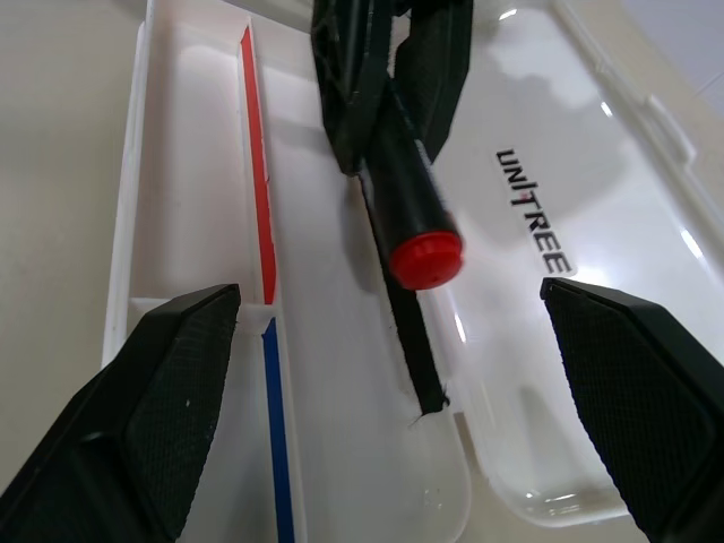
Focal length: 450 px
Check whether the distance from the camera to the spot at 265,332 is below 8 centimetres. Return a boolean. False
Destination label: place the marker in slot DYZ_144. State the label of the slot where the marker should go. DYZ_144
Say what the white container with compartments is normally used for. It is normally used for storing and sorting small items.
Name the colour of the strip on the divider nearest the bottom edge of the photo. The strip is blue.
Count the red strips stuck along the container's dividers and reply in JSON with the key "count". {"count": 1}
